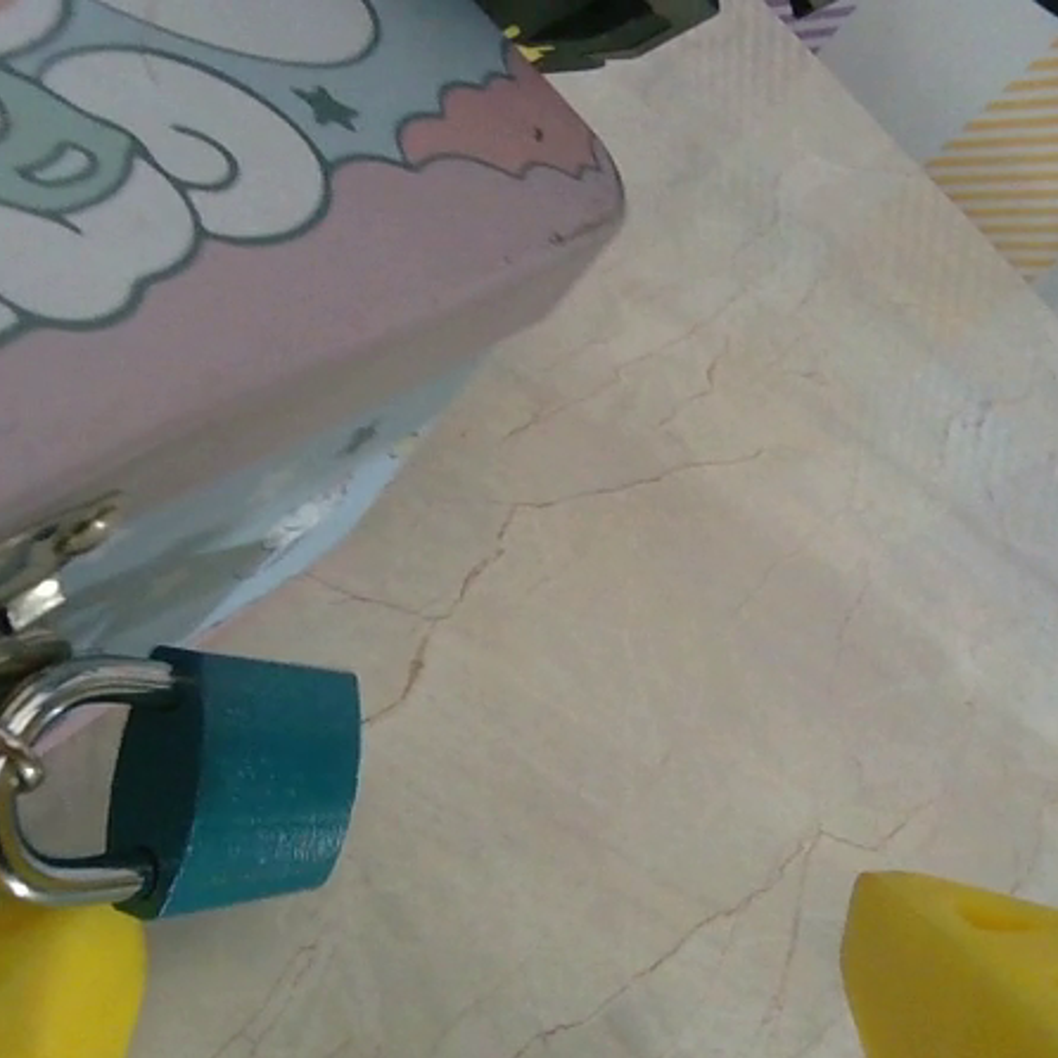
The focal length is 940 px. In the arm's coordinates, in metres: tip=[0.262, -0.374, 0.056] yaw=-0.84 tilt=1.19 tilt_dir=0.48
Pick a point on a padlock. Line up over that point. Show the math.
Padlock: at (238, 769)
Going straight down, the gripper lands at: (340, 1003)
Offset right in the picture ≈ -0.028 m
Offset up in the picture ≈ 0.009 m
Picture right, in the arm's axes = (cos(yaw), sin(yaw)) = (cos(-0.84), sin(-0.84)) = (0.667, -0.745)
Picture up, in the arm's axes = (-sin(yaw), cos(yaw)) = (0.745, 0.667)
Move = offset right × picture right + offset up × picture up = -0.028 × (0.667, -0.745) + 0.009 × (0.745, 0.667) = (-0.012, 0.027) m
Goal = tip + move = (0.262, -0.374) + (-0.012, 0.027) = (0.250, -0.347) m
Length of the move = √((-0.012)² + 0.027²) = 0.030 m
Lined up already (within 0.02 m)? 0.030 ≥ 0.02, so no
